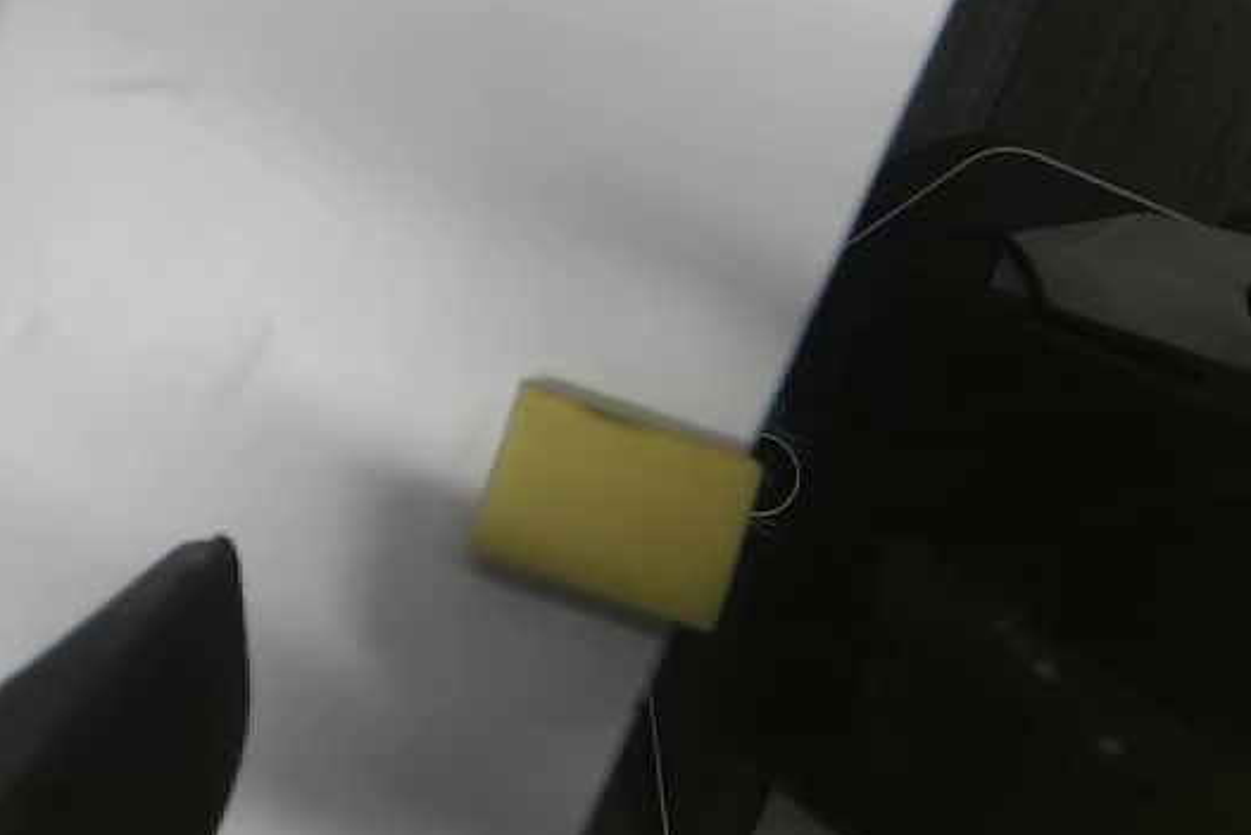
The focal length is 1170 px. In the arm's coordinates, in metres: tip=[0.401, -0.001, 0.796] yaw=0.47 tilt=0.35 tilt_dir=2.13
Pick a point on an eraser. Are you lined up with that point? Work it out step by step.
Eraser: pixel (619, 505)
Going straight down, the gripper lands at: (552, 572)
Gap right in the picture ≈ 0.008 m
Gap up in the picture ≈ 0.008 m
Picture right, in the arm's axes = (cos(yaw), sin(yaw)) = (cos(0.47), sin(0.47)) = (0.892, 0.453)
Picture up, in the arm's axes = (-sin(yaw), cos(yaw)) = (-0.453, 0.892)
Move = gap right × picture right + gap up × picture up = 0.008 × (0.892, 0.453) + 0.008 × (-0.453, 0.892) = (0.004, 0.011) m
New position = tip + move = (0.401, -0.001) + (0.004, 0.011) = (0.405, 0.010) m
Distance to move = √(0.004² + 0.011²) = 0.012 m
Lined up (within 0.02 m)? 0.012 < 0.02, so yes
